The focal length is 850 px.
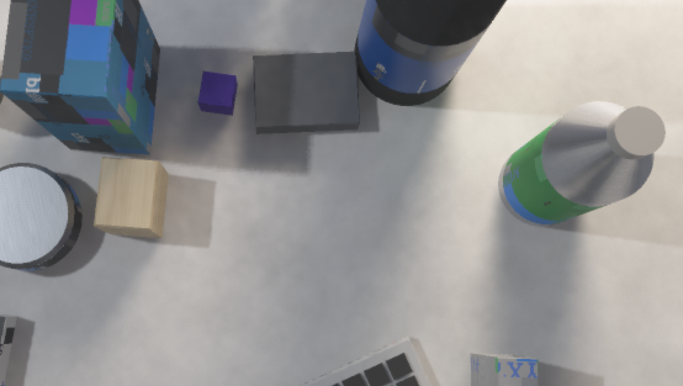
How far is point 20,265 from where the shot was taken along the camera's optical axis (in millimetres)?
646

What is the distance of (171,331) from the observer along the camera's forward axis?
26.73 inches

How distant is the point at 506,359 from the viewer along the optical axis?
0.608 m

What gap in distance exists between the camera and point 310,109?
69.0 cm

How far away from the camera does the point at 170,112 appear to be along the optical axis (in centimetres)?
70.7

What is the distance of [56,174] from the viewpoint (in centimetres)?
66.1

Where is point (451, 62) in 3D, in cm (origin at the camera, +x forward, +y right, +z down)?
(61.3, 7.8, -9.3)

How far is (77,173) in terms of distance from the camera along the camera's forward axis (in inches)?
27.30

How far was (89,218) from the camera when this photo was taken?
688mm

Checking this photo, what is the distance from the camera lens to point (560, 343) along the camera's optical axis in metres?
0.699
